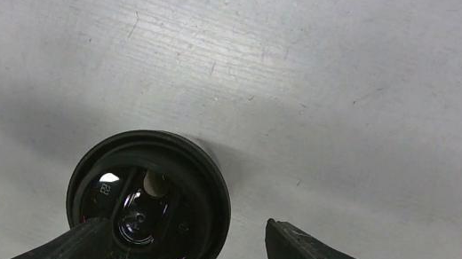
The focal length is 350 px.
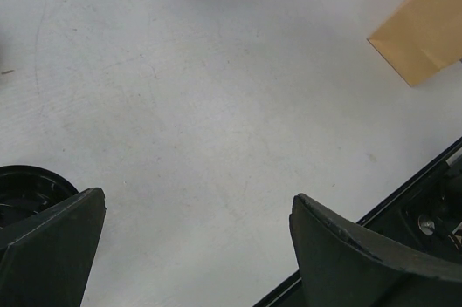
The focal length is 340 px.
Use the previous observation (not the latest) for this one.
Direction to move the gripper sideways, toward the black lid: left.
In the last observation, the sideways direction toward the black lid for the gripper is left.
